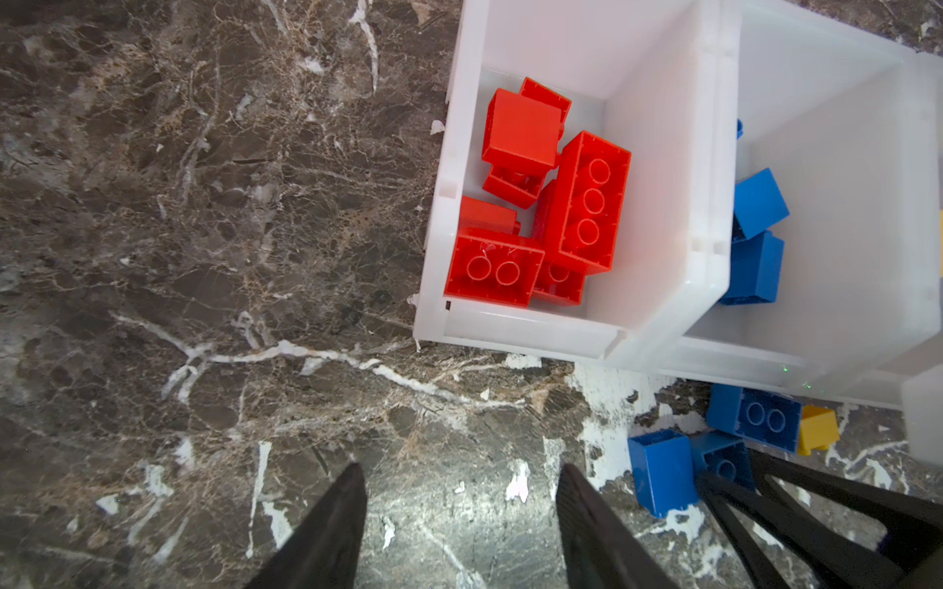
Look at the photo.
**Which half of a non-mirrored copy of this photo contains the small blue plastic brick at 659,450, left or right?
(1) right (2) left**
(1)

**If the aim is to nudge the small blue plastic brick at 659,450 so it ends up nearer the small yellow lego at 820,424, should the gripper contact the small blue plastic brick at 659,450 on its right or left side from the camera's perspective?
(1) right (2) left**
(2)

